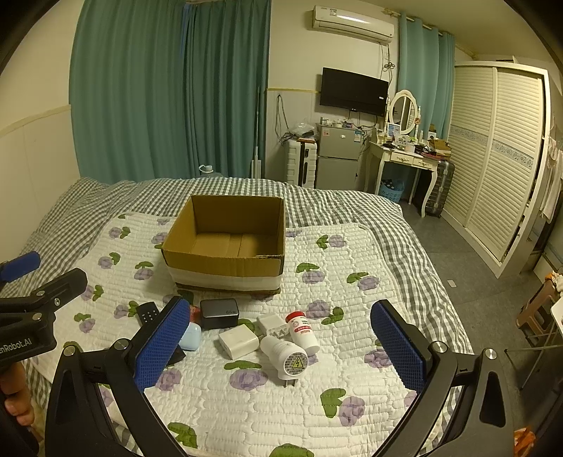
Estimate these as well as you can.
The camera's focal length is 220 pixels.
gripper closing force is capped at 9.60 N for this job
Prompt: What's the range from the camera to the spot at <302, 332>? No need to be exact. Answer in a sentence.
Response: The z-distance from the camera to the spot at <302, 332> is 32cm.

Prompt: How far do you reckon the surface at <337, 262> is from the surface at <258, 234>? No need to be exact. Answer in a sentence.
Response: The vector from the surface at <337, 262> to the surface at <258, 234> has a length of 21cm.

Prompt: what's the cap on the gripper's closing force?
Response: it's capped at 9.60 N.

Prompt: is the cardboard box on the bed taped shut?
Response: no, its top is open and you can see inside.

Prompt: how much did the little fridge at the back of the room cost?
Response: i can't tell its price from a photo.

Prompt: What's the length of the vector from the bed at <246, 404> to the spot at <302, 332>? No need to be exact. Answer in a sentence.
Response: The actual distance between the bed at <246, 404> and the spot at <302, 332> is close to 15cm.

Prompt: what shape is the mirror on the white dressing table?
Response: it's oval.

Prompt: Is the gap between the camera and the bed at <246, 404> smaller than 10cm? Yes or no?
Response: no

